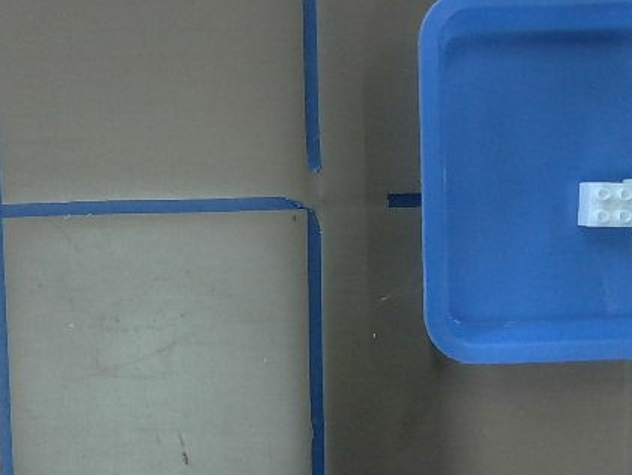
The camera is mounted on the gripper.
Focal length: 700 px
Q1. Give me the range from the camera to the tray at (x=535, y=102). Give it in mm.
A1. 533 millimeters

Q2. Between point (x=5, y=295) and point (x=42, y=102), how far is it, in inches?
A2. 6 inches

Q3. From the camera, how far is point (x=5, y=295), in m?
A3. 0.52 meters

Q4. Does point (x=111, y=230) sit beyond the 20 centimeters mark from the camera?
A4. yep

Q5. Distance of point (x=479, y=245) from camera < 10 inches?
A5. nope

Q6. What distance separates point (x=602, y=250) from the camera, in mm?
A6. 543 millimeters

